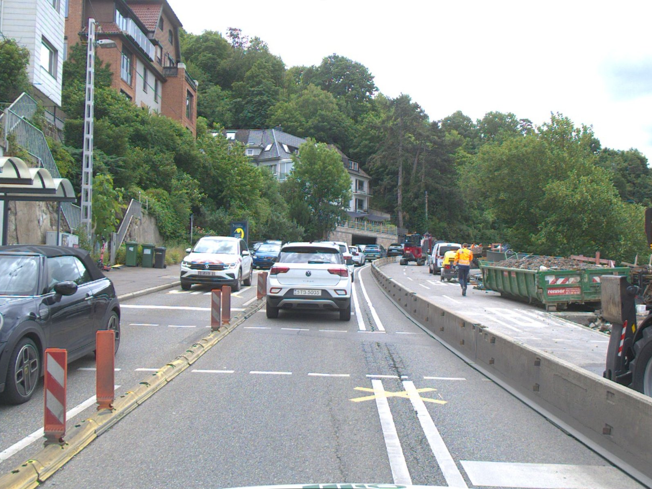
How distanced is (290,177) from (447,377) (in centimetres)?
6832

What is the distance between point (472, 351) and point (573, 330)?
16.5 ft

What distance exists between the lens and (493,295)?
22405mm

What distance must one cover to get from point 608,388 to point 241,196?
45908mm

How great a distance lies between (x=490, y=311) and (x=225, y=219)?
3254 cm

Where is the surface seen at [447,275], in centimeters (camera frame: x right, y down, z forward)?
(554, 134, 3011)

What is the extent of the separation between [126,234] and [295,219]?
36.4 meters

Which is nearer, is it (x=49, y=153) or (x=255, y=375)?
(x=255, y=375)

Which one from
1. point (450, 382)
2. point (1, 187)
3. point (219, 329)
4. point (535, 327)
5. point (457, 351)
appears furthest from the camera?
point (1, 187)

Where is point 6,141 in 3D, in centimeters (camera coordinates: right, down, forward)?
(-866, -267, 1775)

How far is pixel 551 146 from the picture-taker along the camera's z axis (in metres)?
39.4

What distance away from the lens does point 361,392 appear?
698 centimetres

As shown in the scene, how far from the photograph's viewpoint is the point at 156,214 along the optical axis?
37107 millimetres

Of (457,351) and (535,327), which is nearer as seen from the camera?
(457,351)

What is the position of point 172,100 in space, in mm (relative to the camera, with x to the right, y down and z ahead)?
(-14075, -12619, 60240)

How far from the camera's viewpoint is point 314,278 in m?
12.7

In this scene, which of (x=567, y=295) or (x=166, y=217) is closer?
(x=567, y=295)

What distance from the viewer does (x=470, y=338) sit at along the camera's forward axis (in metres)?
9.40

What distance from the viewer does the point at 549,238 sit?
1512 inches

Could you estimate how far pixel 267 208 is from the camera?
58.3 m

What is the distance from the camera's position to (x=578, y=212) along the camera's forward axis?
120ft

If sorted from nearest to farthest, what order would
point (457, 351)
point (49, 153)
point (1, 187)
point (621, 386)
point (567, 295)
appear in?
1. point (621, 386)
2. point (457, 351)
3. point (1, 187)
4. point (567, 295)
5. point (49, 153)

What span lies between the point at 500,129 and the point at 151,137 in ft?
142
